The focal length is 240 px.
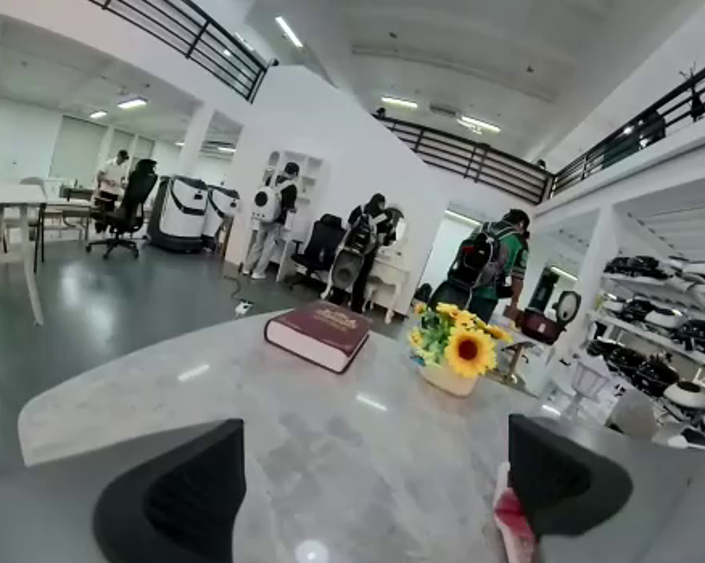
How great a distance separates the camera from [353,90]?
619.5 cm

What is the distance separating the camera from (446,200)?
11.282ft

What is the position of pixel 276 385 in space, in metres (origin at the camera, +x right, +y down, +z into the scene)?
(-0.111, 0.145, 0.320)

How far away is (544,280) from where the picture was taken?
501.7cm

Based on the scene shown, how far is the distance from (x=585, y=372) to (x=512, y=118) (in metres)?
7.08

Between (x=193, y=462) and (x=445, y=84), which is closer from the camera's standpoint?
(x=193, y=462)

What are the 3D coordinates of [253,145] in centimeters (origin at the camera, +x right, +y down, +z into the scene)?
(-174.2, -237.9, 388.7)

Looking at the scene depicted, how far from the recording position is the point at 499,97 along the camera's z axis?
14.548ft

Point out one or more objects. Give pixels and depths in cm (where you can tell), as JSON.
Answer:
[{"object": "cloth", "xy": [509, 523]}, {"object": "dark red book", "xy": [319, 336], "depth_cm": 41.0}]

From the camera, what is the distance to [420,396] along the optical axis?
0.40 metres

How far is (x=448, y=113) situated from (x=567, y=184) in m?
3.81

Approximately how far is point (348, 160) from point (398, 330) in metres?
2.65

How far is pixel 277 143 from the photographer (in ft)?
12.36

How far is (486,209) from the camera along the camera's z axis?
174.96 inches

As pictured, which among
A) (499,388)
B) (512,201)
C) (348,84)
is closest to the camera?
(499,388)

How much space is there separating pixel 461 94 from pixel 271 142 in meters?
4.77

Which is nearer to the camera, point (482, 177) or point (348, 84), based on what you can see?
point (482, 177)

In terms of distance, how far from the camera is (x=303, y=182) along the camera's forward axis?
146.48 inches
